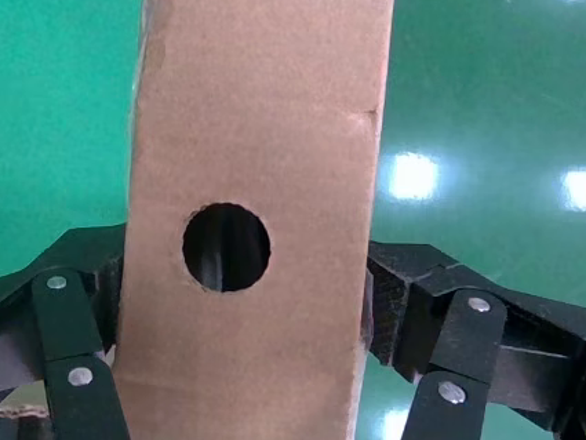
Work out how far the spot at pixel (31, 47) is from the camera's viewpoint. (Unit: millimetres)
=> About 520 millimetres.
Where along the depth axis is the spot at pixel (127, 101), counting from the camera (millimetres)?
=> I'd estimate 572 millimetres.
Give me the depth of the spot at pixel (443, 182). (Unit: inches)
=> Close to 30.1 inches.
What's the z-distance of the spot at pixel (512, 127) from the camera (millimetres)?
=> It's 818 millimetres away.
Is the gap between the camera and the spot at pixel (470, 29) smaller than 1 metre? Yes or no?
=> Yes.
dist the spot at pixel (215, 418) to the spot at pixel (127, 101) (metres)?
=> It comes to 0.497 metres.
